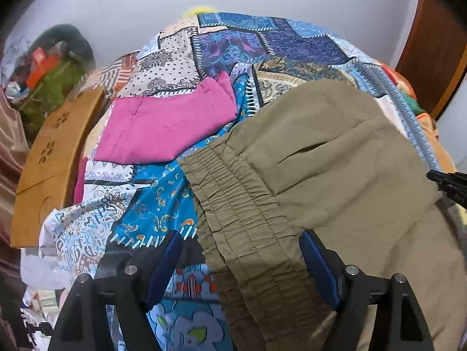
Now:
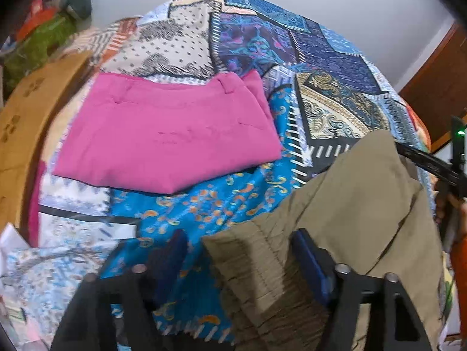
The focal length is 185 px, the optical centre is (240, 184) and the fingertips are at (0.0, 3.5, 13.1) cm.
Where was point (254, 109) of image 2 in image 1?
[222, 96]
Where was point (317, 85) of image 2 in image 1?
[268, 67]
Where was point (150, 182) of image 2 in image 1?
[159, 154]
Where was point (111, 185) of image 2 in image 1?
[134, 162]
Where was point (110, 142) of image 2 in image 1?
[131, 137]
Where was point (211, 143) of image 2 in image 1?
[195, 124]
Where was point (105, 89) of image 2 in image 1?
[123, 108]
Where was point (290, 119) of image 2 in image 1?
[249, 96]
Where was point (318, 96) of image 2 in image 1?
[269, 75]
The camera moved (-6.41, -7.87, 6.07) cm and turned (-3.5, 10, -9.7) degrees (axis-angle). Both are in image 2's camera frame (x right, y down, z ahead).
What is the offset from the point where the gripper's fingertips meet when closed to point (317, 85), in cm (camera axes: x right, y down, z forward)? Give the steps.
In image 1: (268, 67)
Lens distortion: too large to triangulate
Estimated depth ≈ 19.8 cm
Right of the camera ≈ 9.8 cm
Down from the camera ≈ -12.6 cm
From the fingertips = (right, down, depth) − fingertips = (9.8, -12.6, 19.8) − (0.0, 3.5, 13.1) = (9.8, -16.1, 6.7) cm
Between the fingers? no
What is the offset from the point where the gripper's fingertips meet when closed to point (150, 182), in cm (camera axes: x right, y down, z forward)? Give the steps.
In image 1: (159, 154)
Lens distortion: too large to triangulate
Estimated depth ≈ 16.2 cm
Right of the camera ≈ -8.6 cm
Down from the camera ≈ -0.2 cm
From the fingertips = (right, down, depth) − fingertips = (-8.6, -0.2, 16.2) − (0.0, 3.5, 13.1) = (-8.6, -3.7, 3.1) cm
Between the fingers? no
